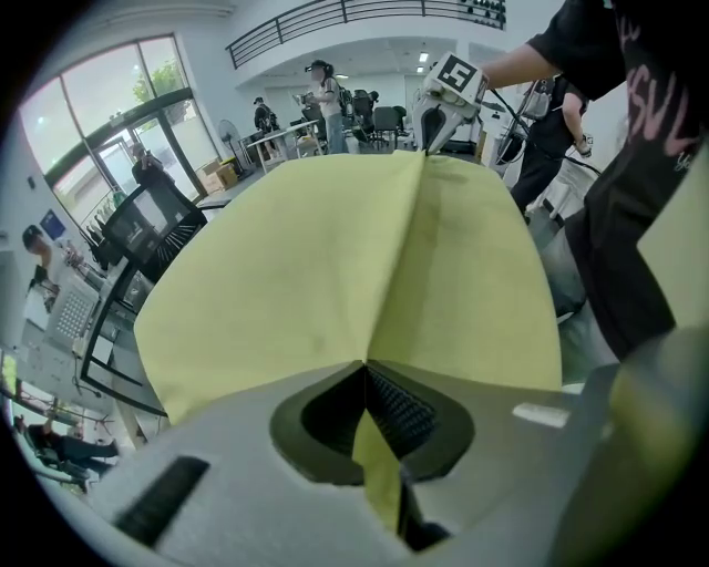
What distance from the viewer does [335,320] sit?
149mm

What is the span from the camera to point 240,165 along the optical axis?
3.06 meters

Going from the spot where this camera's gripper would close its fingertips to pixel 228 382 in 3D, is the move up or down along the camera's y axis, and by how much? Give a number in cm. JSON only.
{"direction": "down", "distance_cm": 5.0}

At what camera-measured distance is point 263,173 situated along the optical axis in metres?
2.89

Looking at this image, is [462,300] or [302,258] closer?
[462,300]

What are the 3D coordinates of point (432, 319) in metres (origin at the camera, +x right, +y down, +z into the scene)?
(0.064, 0.035, 0.140)

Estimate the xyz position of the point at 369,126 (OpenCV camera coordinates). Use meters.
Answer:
(0.172, -2.864, 2.471)

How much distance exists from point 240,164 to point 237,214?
4.65 m

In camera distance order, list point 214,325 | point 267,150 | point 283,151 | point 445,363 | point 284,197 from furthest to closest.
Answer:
1. point 267,150
2. point 283,151
3. point 284,197
4. point 214,325
5. point 445,363

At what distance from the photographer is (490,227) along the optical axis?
7.42 inches

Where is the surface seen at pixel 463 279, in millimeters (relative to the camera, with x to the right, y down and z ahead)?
(104, -1, 153)

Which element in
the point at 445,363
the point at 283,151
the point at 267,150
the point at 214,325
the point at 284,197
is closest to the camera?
the point at 445,363

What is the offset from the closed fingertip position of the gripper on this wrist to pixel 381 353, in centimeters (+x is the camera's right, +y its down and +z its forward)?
(1.0, 0.8, 2.2)

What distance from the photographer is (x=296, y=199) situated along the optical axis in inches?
10.81

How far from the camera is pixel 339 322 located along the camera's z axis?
0.484 ft

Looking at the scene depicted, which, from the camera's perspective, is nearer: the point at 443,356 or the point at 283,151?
the point at 443,356

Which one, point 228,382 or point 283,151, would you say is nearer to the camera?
point 228,382

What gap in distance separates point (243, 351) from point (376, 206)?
24.4 centimetres

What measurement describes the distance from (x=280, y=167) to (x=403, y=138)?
423.4cm

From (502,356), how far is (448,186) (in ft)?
0.87

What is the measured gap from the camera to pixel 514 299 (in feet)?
0.46

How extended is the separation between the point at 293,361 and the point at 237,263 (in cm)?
15.5

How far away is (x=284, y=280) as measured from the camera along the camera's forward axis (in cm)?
17.4

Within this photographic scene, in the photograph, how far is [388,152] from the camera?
2623 mm

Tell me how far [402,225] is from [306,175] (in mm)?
297

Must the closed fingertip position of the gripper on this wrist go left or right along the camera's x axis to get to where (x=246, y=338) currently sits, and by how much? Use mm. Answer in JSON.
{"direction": "left", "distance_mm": 122}

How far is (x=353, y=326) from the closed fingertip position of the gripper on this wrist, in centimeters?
3.9
